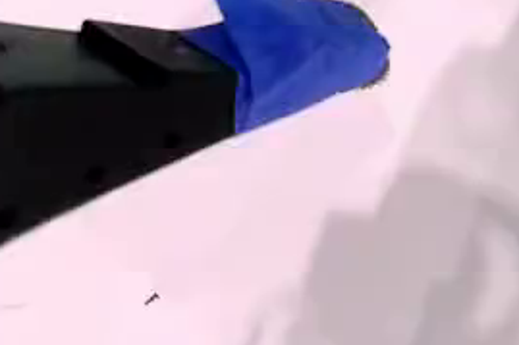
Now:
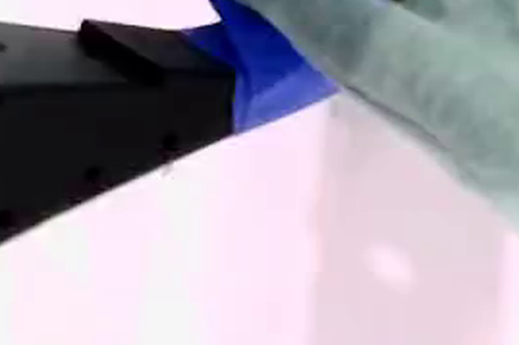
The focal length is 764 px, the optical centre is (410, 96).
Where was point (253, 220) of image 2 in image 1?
out of view
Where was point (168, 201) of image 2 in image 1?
out of view
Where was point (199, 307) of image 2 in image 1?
out of view
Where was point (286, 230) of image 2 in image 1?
out of view
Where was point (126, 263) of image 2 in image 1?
out of view
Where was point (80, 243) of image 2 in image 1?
out of view
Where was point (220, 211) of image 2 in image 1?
out of view
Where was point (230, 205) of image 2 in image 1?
out of view
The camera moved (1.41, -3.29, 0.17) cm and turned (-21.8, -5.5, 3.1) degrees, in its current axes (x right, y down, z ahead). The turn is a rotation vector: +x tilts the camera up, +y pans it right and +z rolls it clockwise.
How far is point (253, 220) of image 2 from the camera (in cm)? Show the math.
In image 1: out of view, so can't triangulate
Estimated depth ≈ 17.8 cm
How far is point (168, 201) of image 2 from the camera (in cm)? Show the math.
In image 1: out of view, so can't triangulate
Estimated depth ≈ 20.0 cm
